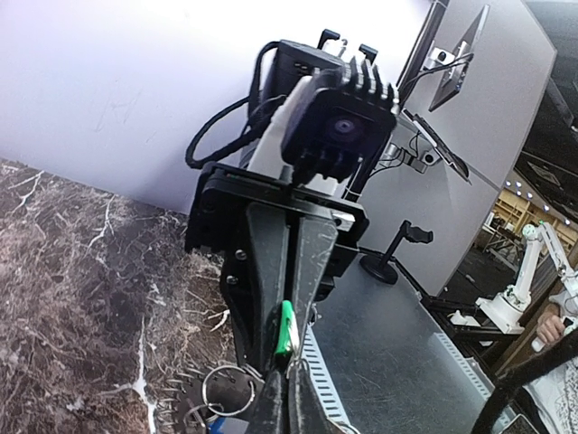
Question: Is the gap between the camera and point (241, 114) smaller than 150 centimeters?
A) Yes B) No
Answer: A

Question: Of the two, point (449, 230) and point (180, 96), which is closest to the camera?
A) point (180, 96) B) point (449, 230)
Answer: A

Question: I want to know how far point (191, 172) is from the camera.
A) 142.7 centimeters B) 66.5 centimeters
Answer: B

Question: Tell me how far into the scene point (107, 93) sits, measured from the camera.
A) 105.8 centimeters B) 54.8 centimeters
Answer: B

Question: For the log: distance between point (289, 154) and point (241, 114)?
A) 54.5 centimeters B) 119.7 centimeters
Answer: A

